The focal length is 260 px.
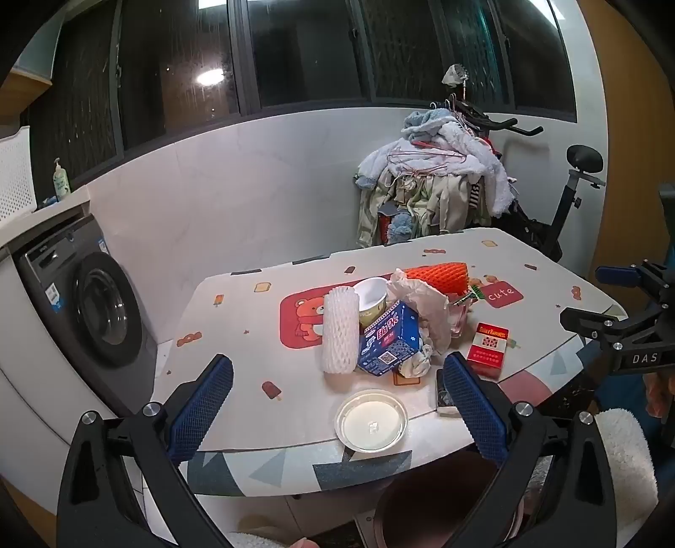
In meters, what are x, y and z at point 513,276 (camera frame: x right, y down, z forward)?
(0.420, -0.009, 0.510)

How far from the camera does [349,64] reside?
1187 millimetres

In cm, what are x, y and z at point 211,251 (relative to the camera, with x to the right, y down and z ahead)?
(-61.0, -14.0, 118.0)

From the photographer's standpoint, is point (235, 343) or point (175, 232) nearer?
point (235, 343)

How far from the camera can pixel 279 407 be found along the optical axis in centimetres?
33.0

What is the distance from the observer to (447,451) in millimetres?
247

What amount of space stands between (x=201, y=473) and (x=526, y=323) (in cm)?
57.6

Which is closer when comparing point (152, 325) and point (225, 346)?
point (225, 346)

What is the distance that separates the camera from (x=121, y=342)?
77.1cm

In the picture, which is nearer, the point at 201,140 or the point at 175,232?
the point at 201,140

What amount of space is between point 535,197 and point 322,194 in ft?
4.17

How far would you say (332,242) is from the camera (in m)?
1.44

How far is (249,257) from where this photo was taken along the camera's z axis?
1.28 m

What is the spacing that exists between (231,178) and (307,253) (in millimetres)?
568

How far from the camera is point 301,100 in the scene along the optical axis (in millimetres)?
1192

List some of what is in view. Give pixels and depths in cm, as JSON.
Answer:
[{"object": "round lid", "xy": [371, 420], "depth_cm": 29.7}]

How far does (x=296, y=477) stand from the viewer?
24.1 centimetres

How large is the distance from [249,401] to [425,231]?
920mm
